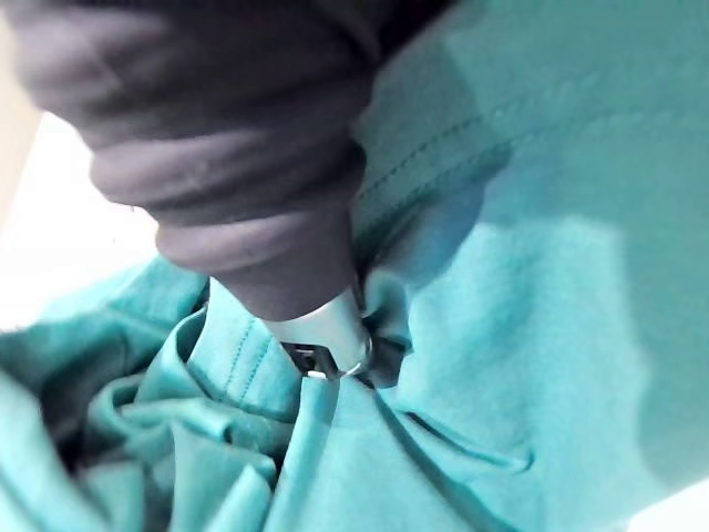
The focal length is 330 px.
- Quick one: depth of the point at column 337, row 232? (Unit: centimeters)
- 6.3 cm
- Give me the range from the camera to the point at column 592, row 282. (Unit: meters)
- 0.071 m
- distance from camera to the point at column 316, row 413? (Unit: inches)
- 3.4 in
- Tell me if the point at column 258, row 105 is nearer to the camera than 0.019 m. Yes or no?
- No
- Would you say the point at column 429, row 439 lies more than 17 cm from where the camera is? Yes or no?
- No
